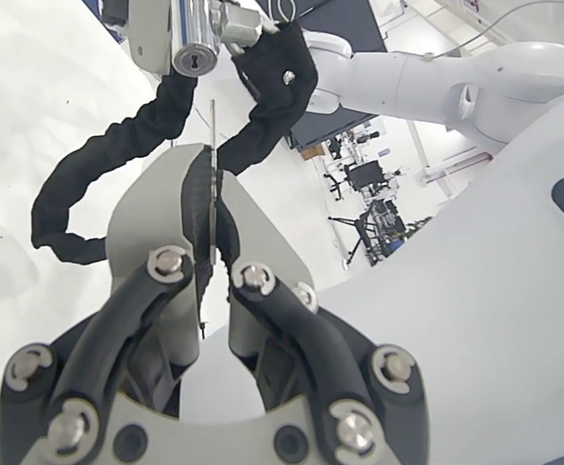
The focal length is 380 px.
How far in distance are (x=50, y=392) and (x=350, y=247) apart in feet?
19.529

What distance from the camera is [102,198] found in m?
0.437

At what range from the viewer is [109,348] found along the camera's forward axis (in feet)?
0.236

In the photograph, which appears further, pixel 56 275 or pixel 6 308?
pixel 56 275

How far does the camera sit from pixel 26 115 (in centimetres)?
35.8

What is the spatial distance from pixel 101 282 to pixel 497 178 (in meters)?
0.401

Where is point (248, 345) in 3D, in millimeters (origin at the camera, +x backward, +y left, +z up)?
(-98, 8, -28)

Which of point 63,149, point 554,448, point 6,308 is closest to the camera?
point 6,308

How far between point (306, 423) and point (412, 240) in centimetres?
38.0

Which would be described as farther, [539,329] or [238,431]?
[539,329]

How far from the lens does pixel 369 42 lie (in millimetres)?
3934

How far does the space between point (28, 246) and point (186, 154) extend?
28.2 centimetres

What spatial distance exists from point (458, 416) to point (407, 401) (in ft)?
0.997

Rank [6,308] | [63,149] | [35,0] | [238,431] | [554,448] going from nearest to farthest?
[238,431] < [6,308] < [554,448] < [63,149] < [35,0]

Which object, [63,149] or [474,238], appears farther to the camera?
[63,149]

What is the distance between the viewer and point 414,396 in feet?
0.260

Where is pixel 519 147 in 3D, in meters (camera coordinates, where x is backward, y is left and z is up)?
(-0.360, -0.212, 0.076)

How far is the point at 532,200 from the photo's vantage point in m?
0.329

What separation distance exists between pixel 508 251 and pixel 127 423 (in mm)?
339

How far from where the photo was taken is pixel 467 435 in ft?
1.111

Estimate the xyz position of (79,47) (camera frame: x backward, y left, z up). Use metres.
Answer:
(-0.496, 0.303, 0.278)

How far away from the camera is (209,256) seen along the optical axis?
0.398 ft

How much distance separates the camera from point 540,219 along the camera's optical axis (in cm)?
32.1
